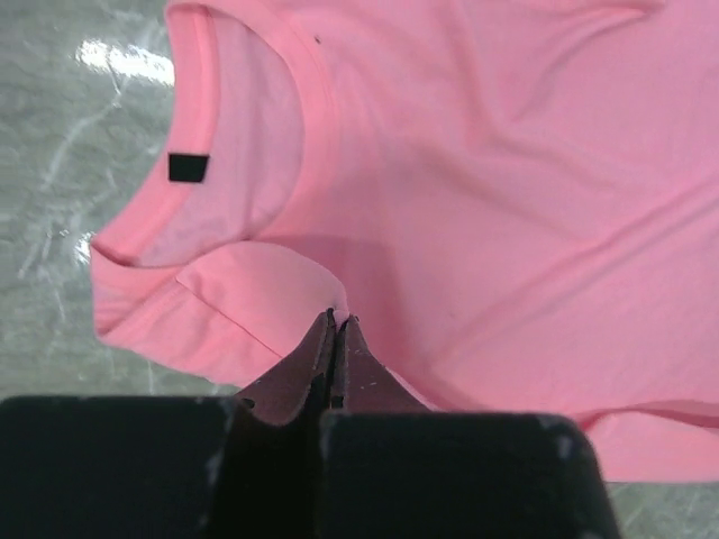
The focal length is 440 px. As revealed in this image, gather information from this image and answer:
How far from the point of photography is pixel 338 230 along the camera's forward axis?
27.9cm

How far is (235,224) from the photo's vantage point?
266 mm

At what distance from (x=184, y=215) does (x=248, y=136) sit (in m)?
0.060

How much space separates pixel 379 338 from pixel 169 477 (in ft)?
0.922

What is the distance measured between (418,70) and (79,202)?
0.688 ft

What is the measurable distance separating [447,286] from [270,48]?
0.607 ft

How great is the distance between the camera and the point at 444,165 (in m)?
0.278

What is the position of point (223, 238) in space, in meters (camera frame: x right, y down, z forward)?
(-0.082, -0.021, 0.268)

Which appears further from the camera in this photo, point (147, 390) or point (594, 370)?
point (594, 370)

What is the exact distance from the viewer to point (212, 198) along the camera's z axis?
259 mm

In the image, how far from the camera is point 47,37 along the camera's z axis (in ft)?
0.725

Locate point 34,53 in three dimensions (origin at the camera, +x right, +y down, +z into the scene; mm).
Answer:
(-165, -112, 222)

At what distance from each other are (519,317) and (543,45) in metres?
0.181

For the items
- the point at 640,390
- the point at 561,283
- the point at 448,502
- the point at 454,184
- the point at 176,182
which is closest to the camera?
the point at 448,502

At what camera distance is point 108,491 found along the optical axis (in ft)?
0.098

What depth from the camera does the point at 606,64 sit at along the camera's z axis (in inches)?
10.89

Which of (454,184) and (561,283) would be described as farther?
(561,283)

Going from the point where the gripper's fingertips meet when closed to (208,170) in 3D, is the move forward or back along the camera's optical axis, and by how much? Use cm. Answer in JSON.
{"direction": "forward", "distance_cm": 10.5}

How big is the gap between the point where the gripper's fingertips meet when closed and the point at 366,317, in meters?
0.153

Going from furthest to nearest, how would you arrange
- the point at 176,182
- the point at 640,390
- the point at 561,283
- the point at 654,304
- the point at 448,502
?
the point at 640,390
the point at 654,304
the point at 561,283
the point at 176,182
the point at 448,502

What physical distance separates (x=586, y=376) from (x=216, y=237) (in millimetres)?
304

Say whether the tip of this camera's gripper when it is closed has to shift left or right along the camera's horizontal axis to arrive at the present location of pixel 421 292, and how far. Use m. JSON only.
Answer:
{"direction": "right", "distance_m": 0.050}

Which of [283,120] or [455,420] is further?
[283,120]

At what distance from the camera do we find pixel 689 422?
0.386 metres

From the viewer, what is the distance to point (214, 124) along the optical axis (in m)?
0.247

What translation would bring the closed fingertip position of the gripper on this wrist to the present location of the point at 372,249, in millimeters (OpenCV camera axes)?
(15, -32, 138)

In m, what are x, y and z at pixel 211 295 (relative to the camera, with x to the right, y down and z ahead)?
(-0.090, 0.015, 0.272)
